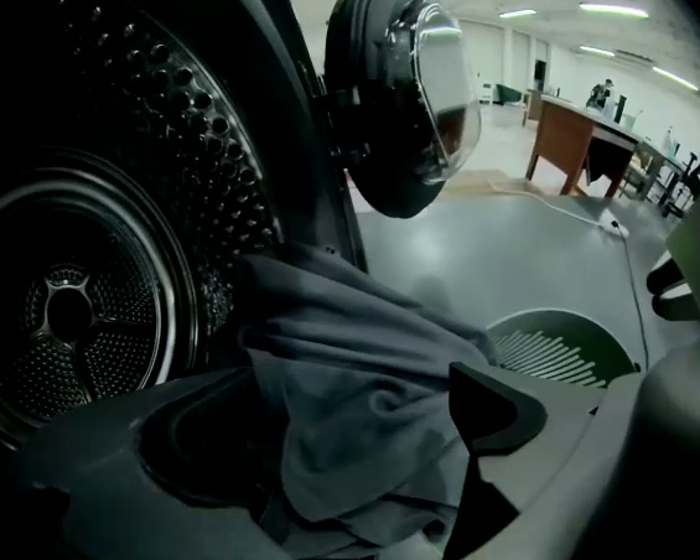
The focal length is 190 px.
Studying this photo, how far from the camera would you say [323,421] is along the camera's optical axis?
101 mm

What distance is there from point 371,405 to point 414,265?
0.556 metres

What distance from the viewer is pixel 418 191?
0.986 feet

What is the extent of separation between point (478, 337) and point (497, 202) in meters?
0.882

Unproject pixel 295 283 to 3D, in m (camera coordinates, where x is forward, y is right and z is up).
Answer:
(0.134, -0.040, -0.002)

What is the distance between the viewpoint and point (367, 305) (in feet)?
0.440

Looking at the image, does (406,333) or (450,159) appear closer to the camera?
(406,333)

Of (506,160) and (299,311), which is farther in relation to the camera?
(506,160)

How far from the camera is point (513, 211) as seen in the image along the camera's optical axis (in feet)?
2.088

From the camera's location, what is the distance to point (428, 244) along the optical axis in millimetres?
645

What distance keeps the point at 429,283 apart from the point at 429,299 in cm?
5.7

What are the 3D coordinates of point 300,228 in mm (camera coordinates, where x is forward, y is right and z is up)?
(230, -63, 66)

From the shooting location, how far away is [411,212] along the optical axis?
0.347 meters

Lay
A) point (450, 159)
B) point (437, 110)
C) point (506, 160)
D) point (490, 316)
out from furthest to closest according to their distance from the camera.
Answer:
1. point (506, 160)
2. point (490, 316)
3. point (450, 159)
4. point (437, 110)

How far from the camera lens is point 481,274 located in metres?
0.524

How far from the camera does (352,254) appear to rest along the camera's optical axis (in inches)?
10.51

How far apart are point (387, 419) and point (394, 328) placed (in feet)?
0.201

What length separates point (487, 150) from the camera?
4.993ft

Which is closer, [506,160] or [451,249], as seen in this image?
[451,249]

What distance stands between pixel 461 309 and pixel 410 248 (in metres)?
0.278

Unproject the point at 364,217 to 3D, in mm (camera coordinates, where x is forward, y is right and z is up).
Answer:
(819, 67, 283)

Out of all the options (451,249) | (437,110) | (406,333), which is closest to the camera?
(406,333)

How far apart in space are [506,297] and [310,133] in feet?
2.036
